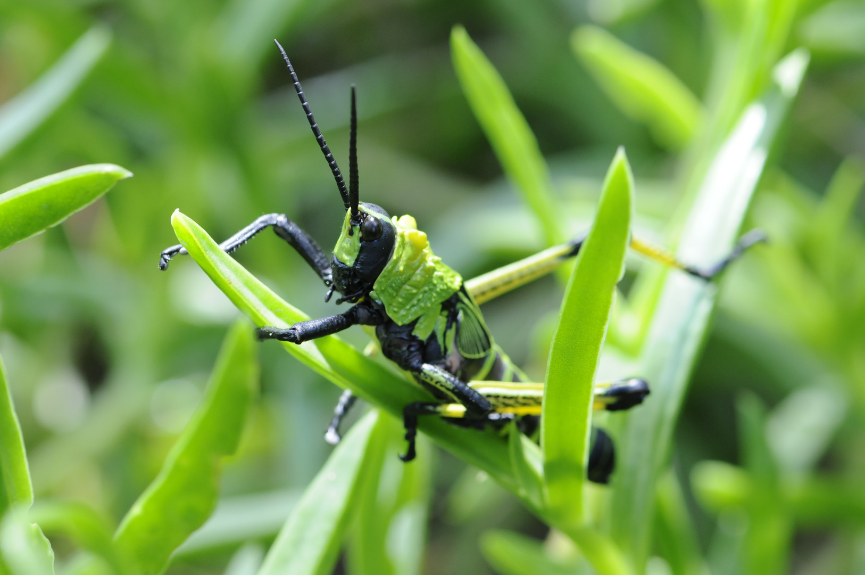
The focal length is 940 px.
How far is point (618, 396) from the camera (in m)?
0.10
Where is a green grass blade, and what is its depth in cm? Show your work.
Pixel: (693, 306)
Edge pixels: (616, 540), (797, 51)
Span in the image = √((797 − 616)² + (540 − 51)²) = 521 px
Real span ≈ 5.9 cm
Depth = focal length × real span ÷ span in the image = 940 × 5.9 ÷ 521 = 10.6 cm
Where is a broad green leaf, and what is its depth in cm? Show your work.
Pixel: (582, 345)
Edge pixels: (551, 514), (618, 150)
Span in the image = √((618 − 551)² + (514 − 150)²) = 370 px
Real span ≈ 3.1 cm
Depth = focal length × real span ÷ span in the image = 940 × 3.1 ÷ 370 = 7.9 cm
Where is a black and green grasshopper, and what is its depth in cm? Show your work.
Pixel: (432, 311)
Edge pixels: (172, 246), (631, 406)
Span in the image = √((631 − 172)² + (406 − 246)²) = 486 px
Real span ≈ 5.4 cm
Depth = focal length × real span ÷ span in the image = 940 × 5.4 ÷ 486 = 10.4 cm
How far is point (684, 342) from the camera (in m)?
0.10
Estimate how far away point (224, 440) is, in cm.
9.1
